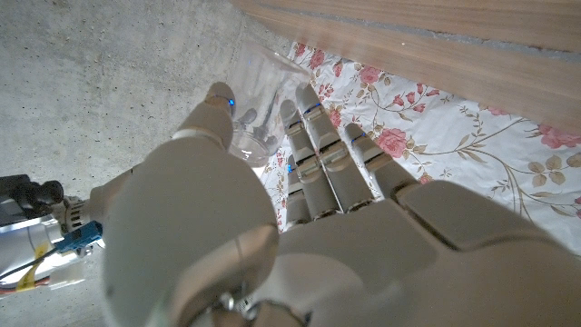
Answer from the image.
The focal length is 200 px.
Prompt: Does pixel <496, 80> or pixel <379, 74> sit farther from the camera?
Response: Pixel <379, 74>.

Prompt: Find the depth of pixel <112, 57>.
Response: 557 mm.

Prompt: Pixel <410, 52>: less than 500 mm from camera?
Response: Yes.

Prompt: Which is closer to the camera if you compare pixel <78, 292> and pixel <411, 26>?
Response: Pixel <411, 26>.

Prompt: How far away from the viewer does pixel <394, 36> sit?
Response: 294 mm.

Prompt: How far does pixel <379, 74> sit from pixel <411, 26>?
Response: 324 mm.

